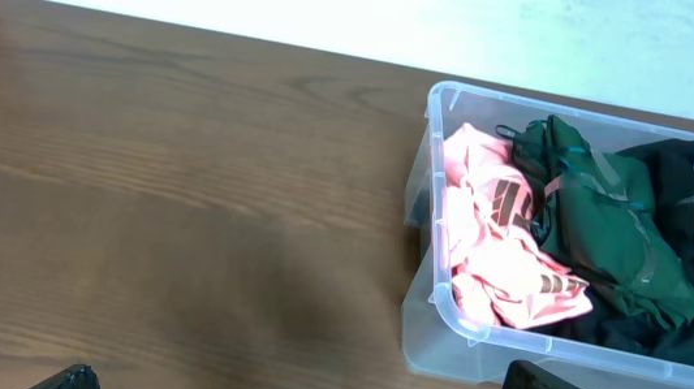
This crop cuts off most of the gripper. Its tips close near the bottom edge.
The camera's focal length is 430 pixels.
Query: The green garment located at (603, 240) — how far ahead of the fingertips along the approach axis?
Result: 206 millimetres.
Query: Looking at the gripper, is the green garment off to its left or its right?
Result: Right.
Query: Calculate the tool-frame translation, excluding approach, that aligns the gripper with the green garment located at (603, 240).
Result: Right: 230 millimetres; down: 68 millimetres.
